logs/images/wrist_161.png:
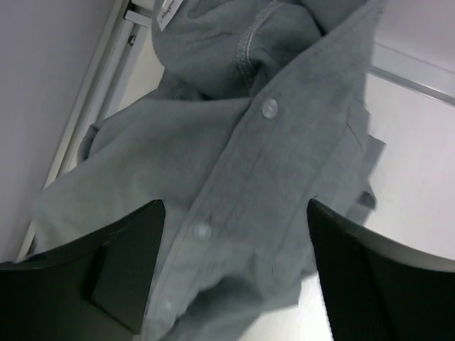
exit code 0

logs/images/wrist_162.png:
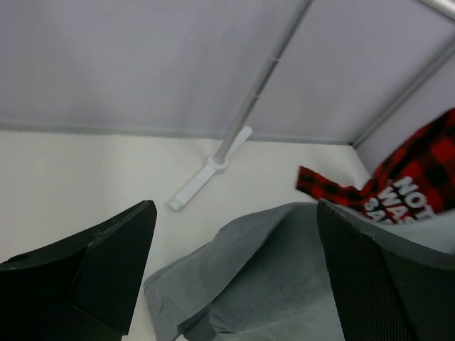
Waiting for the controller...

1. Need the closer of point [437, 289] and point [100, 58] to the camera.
point [437, 289]
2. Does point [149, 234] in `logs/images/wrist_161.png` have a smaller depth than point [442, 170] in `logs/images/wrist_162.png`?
yes
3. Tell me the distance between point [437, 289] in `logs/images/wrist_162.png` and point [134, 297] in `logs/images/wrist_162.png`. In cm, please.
11.1
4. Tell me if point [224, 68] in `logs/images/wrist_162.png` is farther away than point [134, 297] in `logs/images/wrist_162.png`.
yes
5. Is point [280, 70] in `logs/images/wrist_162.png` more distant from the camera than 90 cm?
no
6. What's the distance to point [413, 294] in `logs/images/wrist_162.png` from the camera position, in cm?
6.7
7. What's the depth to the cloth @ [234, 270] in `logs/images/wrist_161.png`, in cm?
18.8
